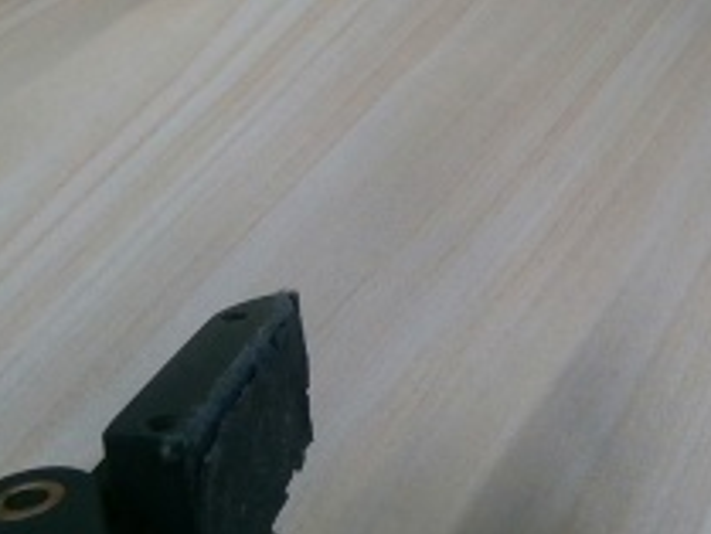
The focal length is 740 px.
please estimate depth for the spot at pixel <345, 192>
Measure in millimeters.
164 mm.

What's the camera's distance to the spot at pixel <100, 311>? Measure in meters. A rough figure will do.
0.15 m.

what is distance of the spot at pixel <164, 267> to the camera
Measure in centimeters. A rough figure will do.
16 cm.

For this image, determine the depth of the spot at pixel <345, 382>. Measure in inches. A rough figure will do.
6 in.

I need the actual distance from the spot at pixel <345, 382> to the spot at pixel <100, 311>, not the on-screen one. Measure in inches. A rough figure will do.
2 in.

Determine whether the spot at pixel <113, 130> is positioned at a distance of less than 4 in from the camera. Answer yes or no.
No.

